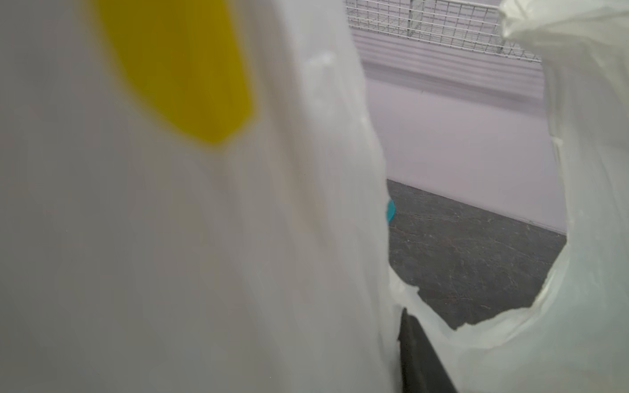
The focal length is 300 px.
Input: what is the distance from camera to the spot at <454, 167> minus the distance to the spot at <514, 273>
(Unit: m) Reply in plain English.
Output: The spot at <454, 167> sits 0.120 metres further back.
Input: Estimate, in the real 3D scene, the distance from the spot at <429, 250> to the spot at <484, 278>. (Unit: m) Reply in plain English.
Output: About 0.082 metres, straight-line.
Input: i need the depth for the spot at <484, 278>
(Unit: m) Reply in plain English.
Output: The camera is 0.400 metres from the spot at <484, 278>.
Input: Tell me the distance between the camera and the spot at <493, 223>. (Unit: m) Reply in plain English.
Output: 0.481 metres or so.
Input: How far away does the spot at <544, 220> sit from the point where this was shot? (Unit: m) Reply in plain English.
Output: It's about 0.495 metres away.
